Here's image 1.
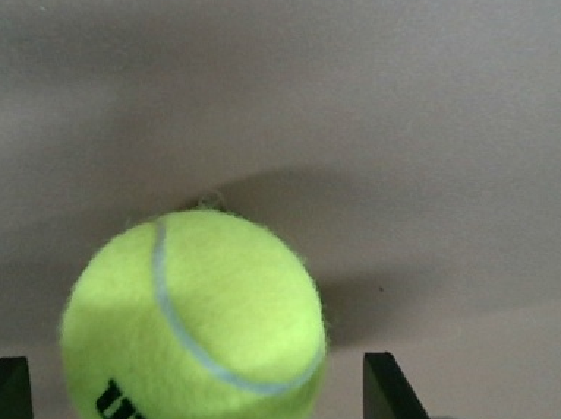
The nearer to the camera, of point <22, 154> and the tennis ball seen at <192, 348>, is the tennis ball seen at <192, 348>.
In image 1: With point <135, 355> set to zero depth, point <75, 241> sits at 4.4 centimetres.
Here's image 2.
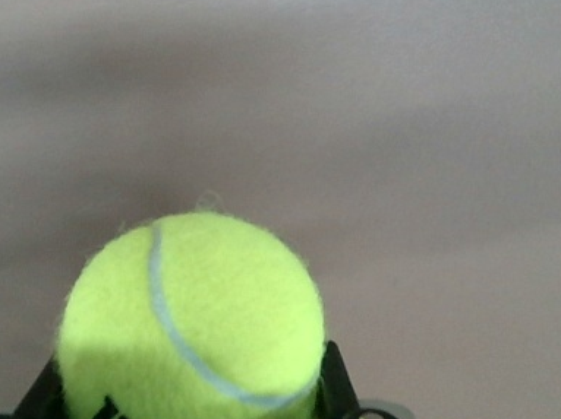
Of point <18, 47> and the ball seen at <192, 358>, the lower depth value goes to the ball seen at <192, 358>.
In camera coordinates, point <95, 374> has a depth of 12.3 centimetres.
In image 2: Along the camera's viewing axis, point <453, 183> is 25.3 centimetres out.
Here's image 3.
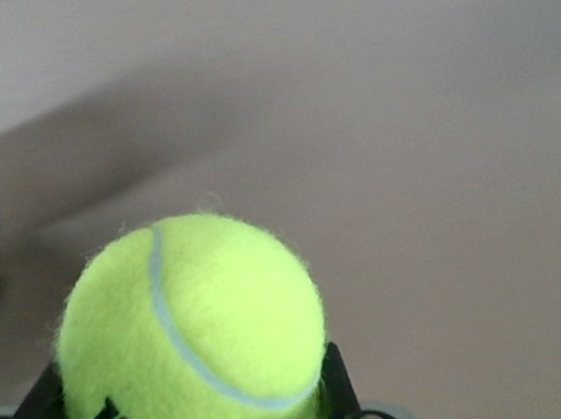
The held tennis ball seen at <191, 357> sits 12.2 centimetres from the camera.
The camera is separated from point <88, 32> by 37.4 centimetres.
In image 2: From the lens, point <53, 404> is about 12.7 centimetres away.
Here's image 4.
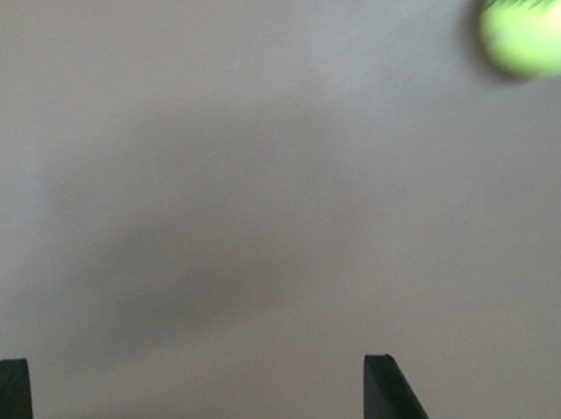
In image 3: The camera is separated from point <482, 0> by 37.5 centimetres.
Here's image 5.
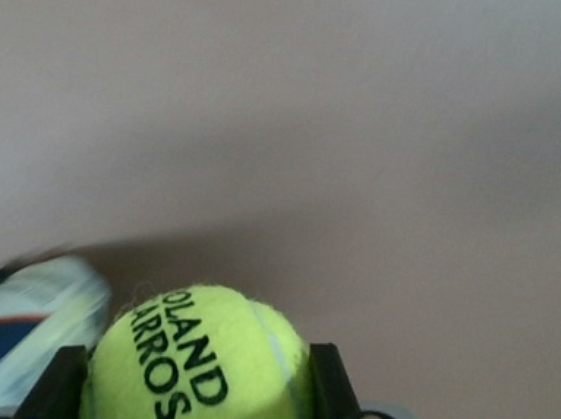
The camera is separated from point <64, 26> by 36.7 centimetres.
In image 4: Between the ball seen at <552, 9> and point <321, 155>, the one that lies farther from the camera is point <321, 155>.
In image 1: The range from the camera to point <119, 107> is 15.5 centimetres.
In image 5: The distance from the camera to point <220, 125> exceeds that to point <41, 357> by 7.7 centimetres.
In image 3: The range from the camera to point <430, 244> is 44.2 centimetres.
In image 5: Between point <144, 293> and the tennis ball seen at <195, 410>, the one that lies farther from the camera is point <144, 293>.
